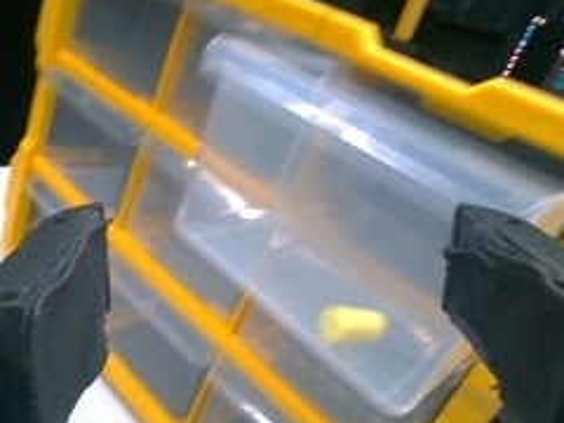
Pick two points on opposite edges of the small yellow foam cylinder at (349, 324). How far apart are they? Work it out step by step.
Physical span ~ 2.2 cm
Edges: (320, 324), (386, 324)
Span in pixels = 386 - 320 = 66 px
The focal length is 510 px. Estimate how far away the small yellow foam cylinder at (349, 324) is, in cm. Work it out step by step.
Depth = focal length * physical span / span in pixels = 510 * 2.2 / 66 = 17.0 cm
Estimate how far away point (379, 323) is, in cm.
16.5
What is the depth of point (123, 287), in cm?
36.5
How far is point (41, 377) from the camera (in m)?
0.069
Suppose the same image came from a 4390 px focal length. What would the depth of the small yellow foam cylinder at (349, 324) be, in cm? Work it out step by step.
Depth = focal length * physical span / span in pixels = 4390 * 2.2 / 66 = 146.3 cm
